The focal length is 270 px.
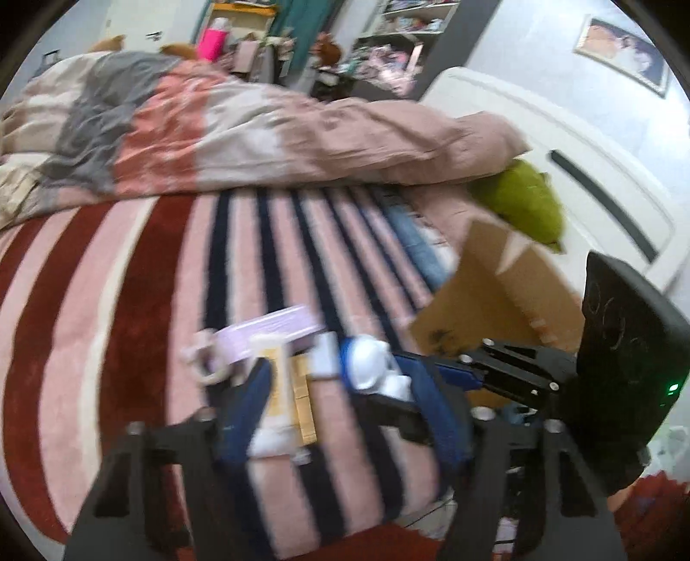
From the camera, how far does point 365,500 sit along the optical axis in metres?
0.186

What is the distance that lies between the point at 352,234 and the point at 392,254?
80 mm

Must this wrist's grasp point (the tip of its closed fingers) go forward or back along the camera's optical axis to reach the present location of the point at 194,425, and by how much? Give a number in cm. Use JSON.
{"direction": "back", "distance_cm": 6.3}

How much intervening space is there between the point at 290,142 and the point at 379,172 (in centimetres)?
23.4

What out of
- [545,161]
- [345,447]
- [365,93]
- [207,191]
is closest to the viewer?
[345,447]

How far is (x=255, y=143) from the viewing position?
0.402 metres

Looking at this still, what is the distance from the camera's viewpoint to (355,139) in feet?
1.562

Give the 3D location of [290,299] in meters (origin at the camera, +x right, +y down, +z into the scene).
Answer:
(-0.066, 0.009, 0.317)

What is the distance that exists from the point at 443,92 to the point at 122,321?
1.611 m

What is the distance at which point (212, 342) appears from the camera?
0.211 metres

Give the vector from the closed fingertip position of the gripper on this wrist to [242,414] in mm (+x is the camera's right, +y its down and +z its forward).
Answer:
(-35, 7, -51)

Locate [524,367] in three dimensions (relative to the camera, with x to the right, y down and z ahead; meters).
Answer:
(0.122, 0.051, 0.144)

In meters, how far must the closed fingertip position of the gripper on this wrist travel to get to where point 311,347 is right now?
0.149

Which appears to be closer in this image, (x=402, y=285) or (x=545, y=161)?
(x=402, y=285)

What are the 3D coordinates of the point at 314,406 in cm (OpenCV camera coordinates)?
(-2.9, 11.0, 23.8)

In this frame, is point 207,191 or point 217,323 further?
point 207,191

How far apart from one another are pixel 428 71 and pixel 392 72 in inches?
9.60

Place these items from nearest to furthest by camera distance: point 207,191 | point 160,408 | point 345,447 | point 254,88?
1. point 160,408
2. point 345,447
3. point 207,191
4. point 254,88

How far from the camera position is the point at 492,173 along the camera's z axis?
24.08 inches

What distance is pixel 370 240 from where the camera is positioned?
0.480 meters

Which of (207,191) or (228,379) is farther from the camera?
(207,191)

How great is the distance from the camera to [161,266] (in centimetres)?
26.8

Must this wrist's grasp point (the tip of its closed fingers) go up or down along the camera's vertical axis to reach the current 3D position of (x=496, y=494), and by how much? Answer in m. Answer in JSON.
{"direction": "down", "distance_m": 0.018}

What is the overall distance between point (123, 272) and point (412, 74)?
5.785ft

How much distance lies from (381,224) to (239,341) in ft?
1.328

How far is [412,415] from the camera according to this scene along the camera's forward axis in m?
0.118

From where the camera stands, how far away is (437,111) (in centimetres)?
49.2
